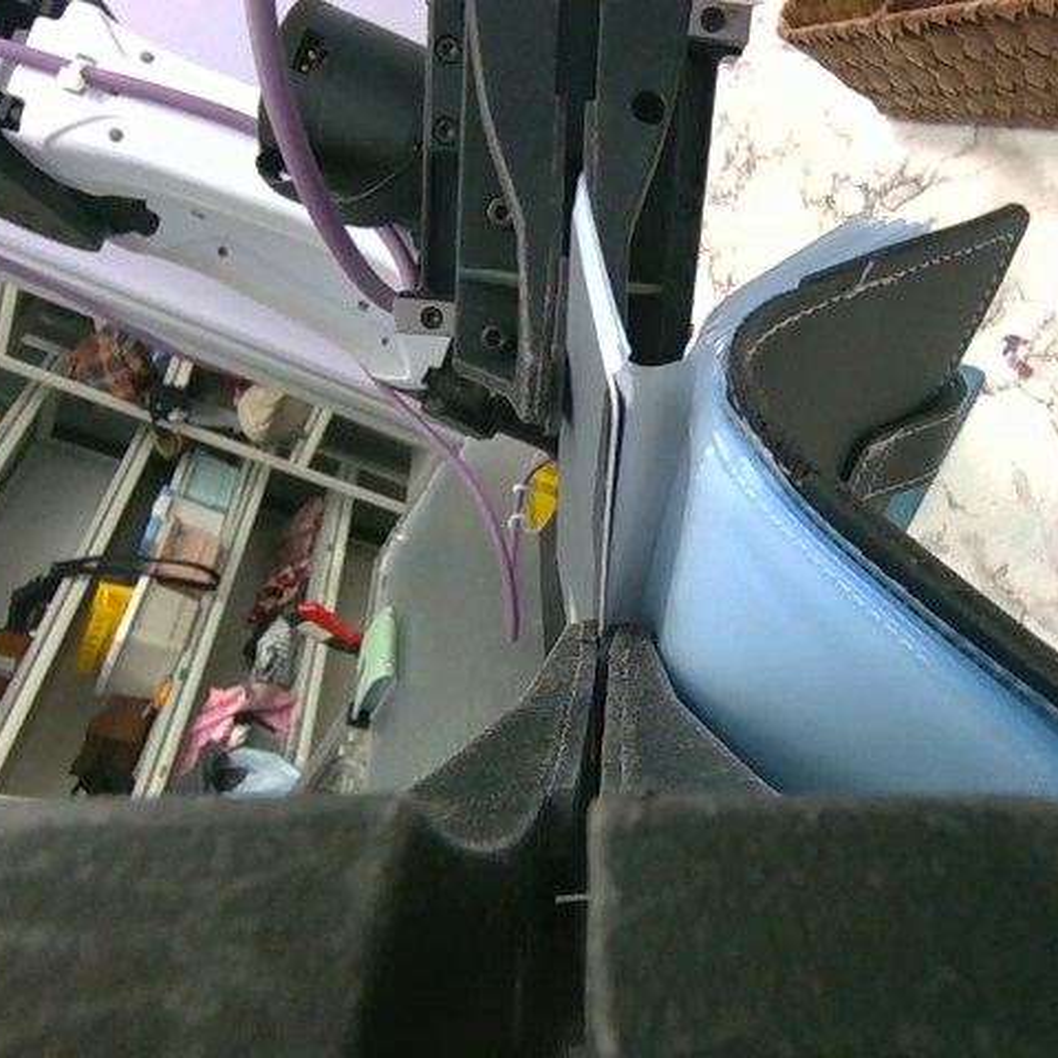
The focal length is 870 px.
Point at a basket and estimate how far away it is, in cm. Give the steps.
Location: (115, 596)
Edge pixels: (87, 674), (117, 584)
Span in the image = sqrt((117 - 87)**2 + (674 - 584)**2) = 95 px
Actual span ~ 23.8 cm
Distance from the camera = focal length * actual span / span in the image = 870 * 23.8 / 95 = 218.0 cm
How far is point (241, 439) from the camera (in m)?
2.67
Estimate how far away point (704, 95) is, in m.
0.23
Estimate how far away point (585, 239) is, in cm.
15.1
